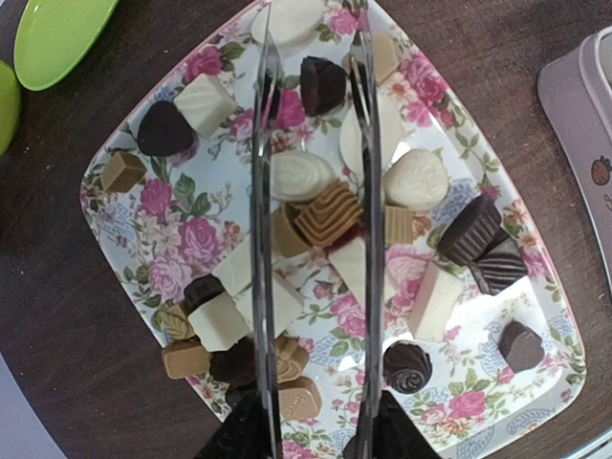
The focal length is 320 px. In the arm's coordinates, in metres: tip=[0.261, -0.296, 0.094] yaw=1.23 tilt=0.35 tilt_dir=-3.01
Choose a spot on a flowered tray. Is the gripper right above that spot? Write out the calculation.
Flowered tray: at (164, 233)
Spot straight below the gripper: (341, 321)
Error right in the picture ~ -0.107 m
Error up in the picture ~ 0.046 m
Picture right, in the arm's axes = (cos(yaw), sin(yaw)) = (cos(1.23), sin(1.23)) = (0.334, 0.942)
Picture up, in the arm's axes = (-sin(yaw), cos(yaw)) = (-0.942, 0.334)
Move = error right * picture right + error up * picture up = -0.107 * (0.334, 0.942) + 0.046 * (-0.942, 0.334) = (-0.079, -0.085) m
Goal = tip + move = (0.261, -0.296) + (-0.079, -0.085) = (0.182, -0.381) m
Distance to move = sqrt((-0.079)**2 + (-0.085)**2) = 0.116 m
Lined up (within 0.02 m)? 0.116 >= 0.02, so no
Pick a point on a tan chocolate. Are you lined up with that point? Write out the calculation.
Tan chocolate: at (124, 171)
Spot straight below the gripper: (341, 321)
Error right in the picture ~ -0.123 m
Error up in the picture ~ 0.084 m
Picture right, in the arm's axes = (cos(yaw), sin(yaw)) = (cos(1.23), sin(1.23)) = (0.334, 0.942)
Picture up, in the arm's axes = (-sin(yaw), cos(yaw)) = (-0.942, 0.334)
Move = error right * picture right + error up * picture up = -0.123 * (0.334, 0.942) + 0.084 * (-0.942, 0.334) = (-0.120, -0.088) m
Goal = tip + move = (0.261, -0.296) + (-0.120, -0.088) = (0.141, -0.384) m
Distance to move = sqrt((-0.120)**2 + (-0.088)**2) = 0.149 m
Lined up (within 0.02 m)? 0.149 >= 0.02, so no
